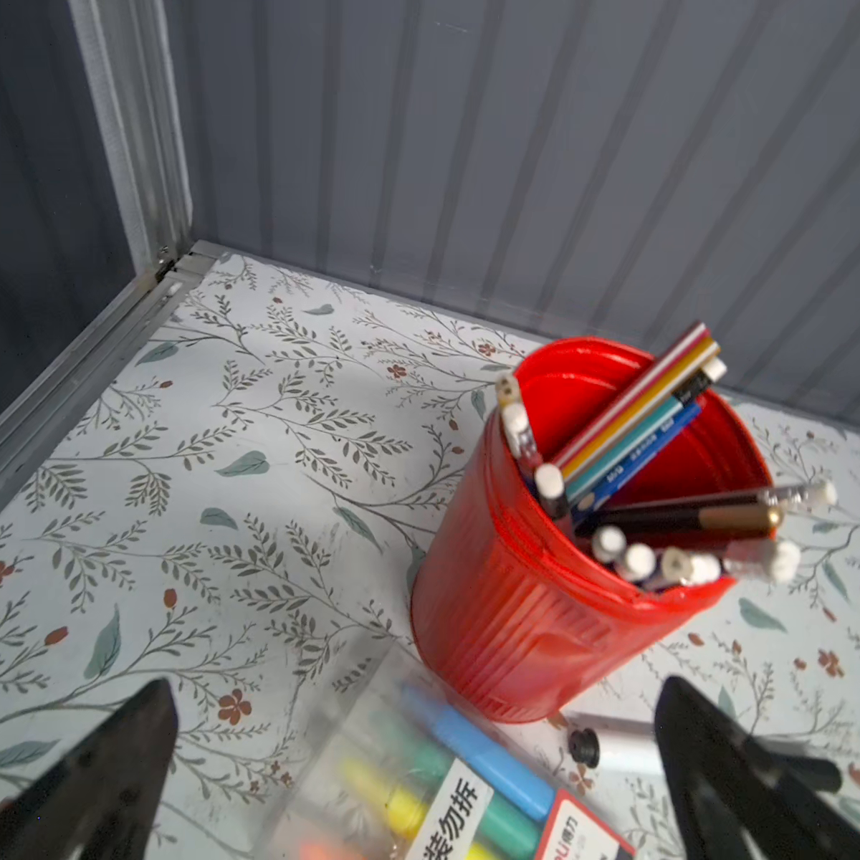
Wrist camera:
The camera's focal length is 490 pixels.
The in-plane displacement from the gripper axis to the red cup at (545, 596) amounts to 5 cm to the right and 3 cm down.
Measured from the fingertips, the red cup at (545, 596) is 8 cm away.
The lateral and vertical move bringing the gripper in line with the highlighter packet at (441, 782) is 1 cm to the right and 14 cm down.
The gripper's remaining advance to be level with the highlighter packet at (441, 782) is 6 cm.
